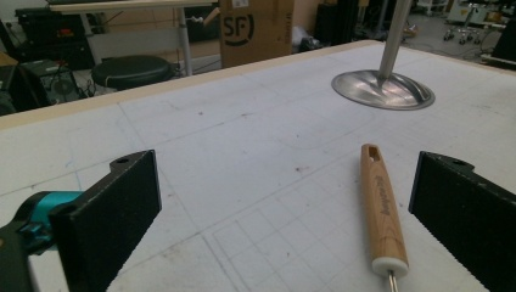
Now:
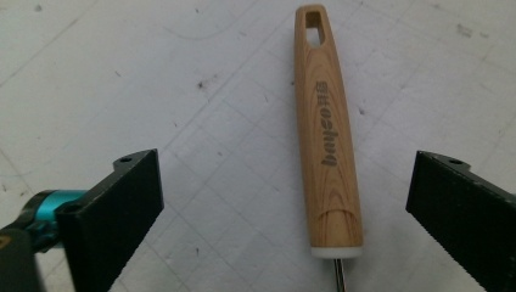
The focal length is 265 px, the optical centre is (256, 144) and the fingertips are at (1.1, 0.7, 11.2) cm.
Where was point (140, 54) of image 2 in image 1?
[260, 146]
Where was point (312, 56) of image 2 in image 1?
[373, 164]
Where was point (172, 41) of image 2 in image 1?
[281, 146]
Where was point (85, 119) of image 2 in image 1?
[220, 168]
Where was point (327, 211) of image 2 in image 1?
[385, 237]
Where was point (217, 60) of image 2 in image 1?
[309, 160]
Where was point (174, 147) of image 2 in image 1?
[277, 195]
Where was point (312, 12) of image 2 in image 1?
[372, 147]
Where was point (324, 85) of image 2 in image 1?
[380, 178]
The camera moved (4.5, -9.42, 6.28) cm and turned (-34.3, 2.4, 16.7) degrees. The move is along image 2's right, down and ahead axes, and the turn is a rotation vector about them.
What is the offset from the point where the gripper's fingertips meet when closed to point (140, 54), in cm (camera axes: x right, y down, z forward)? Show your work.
Same point in image 1: (260, 146)
Lens distortion: small
With the camera's turn undone = (260, 146) rotated by (34.3, -2.4, -16.7) degrees = (222, -31)
Shift in y = -31 − 54 = -85 px
Pixels from centre = -31 − 144 = -175 px
Depth = (focal length × move down − pixels from centre × move ahead) ÷ shift = (265 × (-9.42) − (-175) × 6.28) ÷ (-85) = (-2496.3 − (-1099)) ÷ (-85) = -1397.3 ÷ (-85) = 16.4 cm
Right of the camera = (x − centre x) × depth ÷ focal length = (140 − 256) × 16.4 ÷ 265 = -7.2 cm
Down from the camera = (y − centre y) × depth ÷ focal length = (54 − 144) × 16.4 ÷ 265 = -5.6 cm
Offset = (right, down, depth) − fingertips = (-7.2, -5.6, 16.4) − (1.1, 0.7, 11.2) = (-8.3, -6.3, 5.2) cm
Between the fingers? no
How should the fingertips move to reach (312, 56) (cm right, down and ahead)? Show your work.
Same point in image 1: (373, 164)
Lens distortion: small
With the camera's turn undone = (373, 164) rotated by (34.3, -2.4, -16.7) degrees = (356, -48)
Shift in y = -48 − 56 = -104 px
Pixels from centre = -48 − 144 = -192 px
Depth = (focal length × move down − pixels from centre × move ahead) ÷ shift = (265 × (-9.42) − (-192) × 6.28) ÷ (-104) = (-2496.3 − (-1205.76)) ÷ (-104) = -1290.54 ÷ (-104) = 12.4 cm
Right of the camera = (x − centre x) × depth ÷ focal length = (312 − 256) × 12.4 ÷ 265 = 2.6 cm
Down from the camera = (y − centre y) × depth ÷ focal length = (56 − 144) × 12.4 ÷ 265 = -4.1 cm
Offset = (right, down, depth) − fingertips = (2.6, -4.1, 12.4) − (1.1, 0.7, 11.2) = (1.5, -4.8, 1.2) cm
Between the fingers? no
